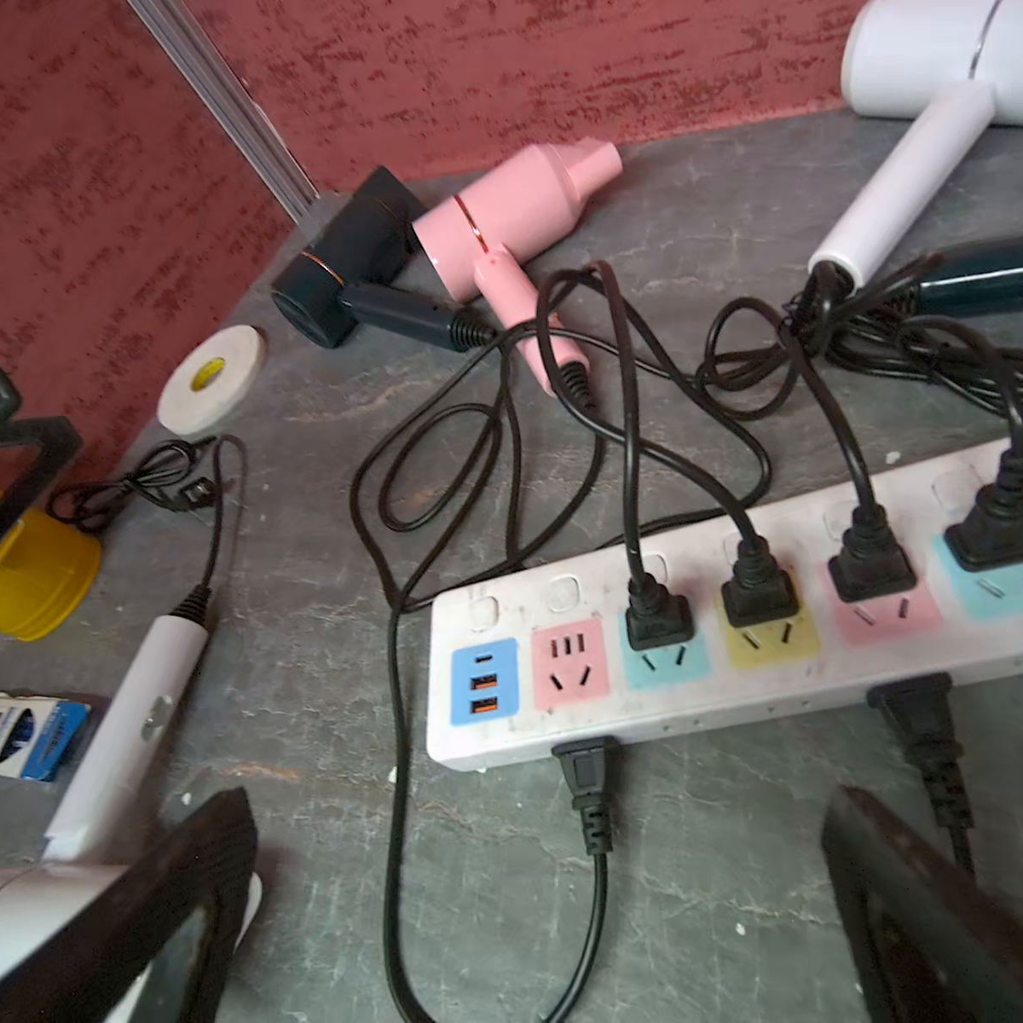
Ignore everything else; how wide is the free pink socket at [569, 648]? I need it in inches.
approx. 1.3 inches
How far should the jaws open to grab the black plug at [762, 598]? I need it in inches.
approx. 1.0 inches
